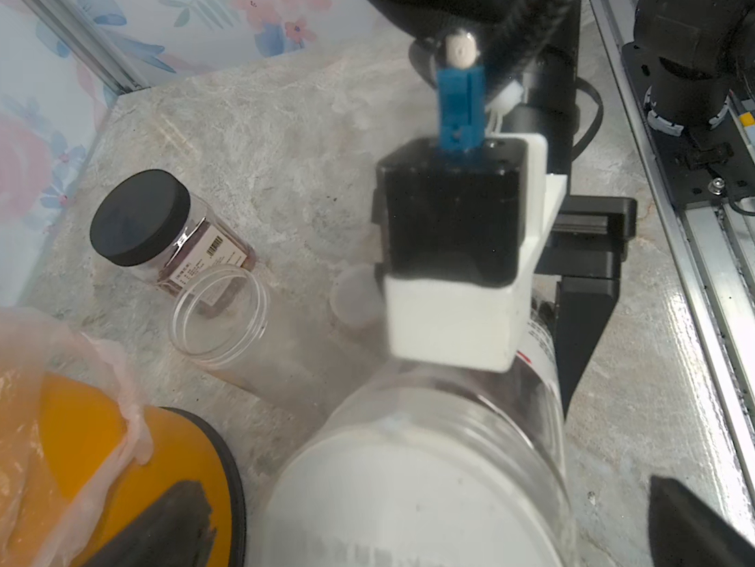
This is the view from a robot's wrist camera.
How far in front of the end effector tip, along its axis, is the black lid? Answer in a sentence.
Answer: The forward offset of the black lid from the gripper's fingertips along the tool axis is 29.1 cm.
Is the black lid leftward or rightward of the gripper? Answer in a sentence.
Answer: For alignment with the black lid, the direction of travel is left.
